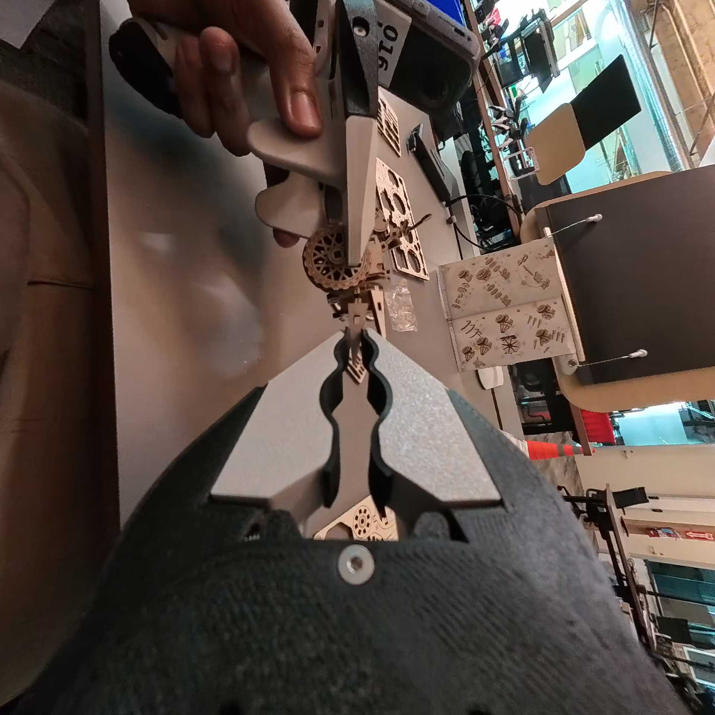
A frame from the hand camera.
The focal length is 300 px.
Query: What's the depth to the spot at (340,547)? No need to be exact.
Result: about 5 cm
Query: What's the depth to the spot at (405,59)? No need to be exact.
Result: about 19 cm
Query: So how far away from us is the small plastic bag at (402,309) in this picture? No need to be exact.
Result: about 36 cm
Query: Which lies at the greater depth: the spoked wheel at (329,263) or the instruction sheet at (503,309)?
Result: the instruction sheet
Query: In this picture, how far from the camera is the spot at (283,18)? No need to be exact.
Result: about 13 cm
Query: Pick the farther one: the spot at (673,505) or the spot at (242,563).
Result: the spot at (673,505)
